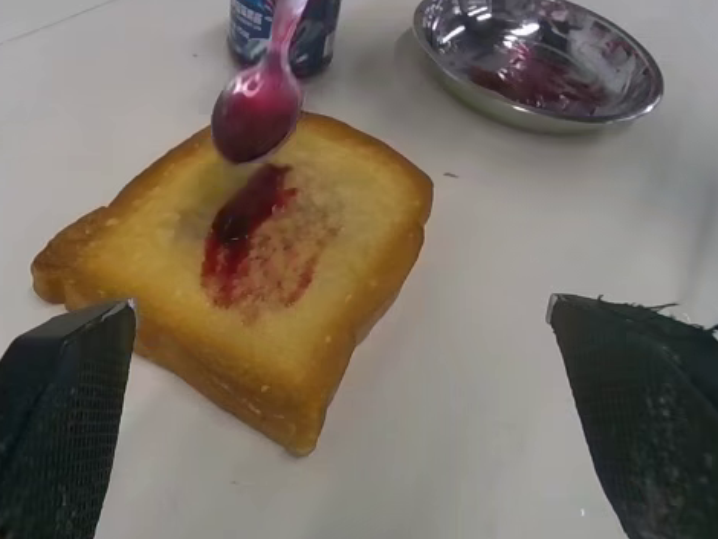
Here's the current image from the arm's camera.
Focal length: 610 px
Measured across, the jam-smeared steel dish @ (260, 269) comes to 10.6 cm.
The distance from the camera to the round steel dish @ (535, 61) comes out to 35.6 cm.
